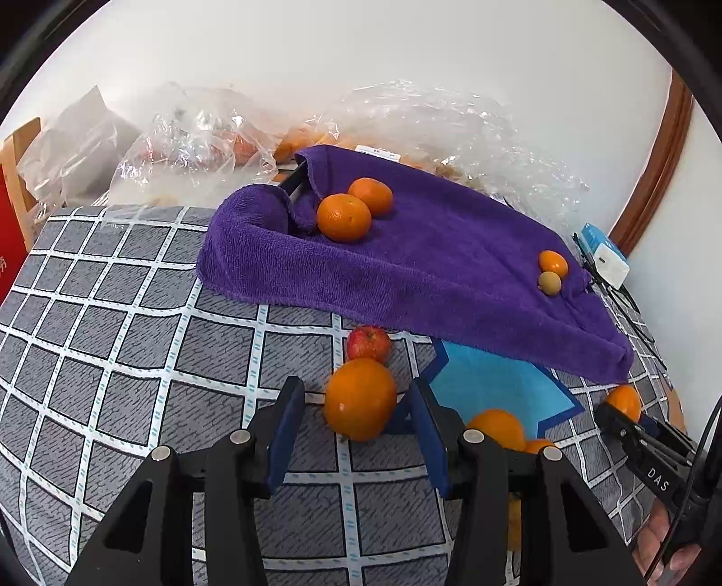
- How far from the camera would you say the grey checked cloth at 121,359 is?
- Approximately 4.2 in
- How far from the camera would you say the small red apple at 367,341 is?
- Approximately 5.2 in
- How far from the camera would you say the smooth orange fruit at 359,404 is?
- Approximately 4.0 in
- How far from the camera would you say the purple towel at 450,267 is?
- Approximately 8.5 in
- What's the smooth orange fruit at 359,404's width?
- Approximately 1.1 in
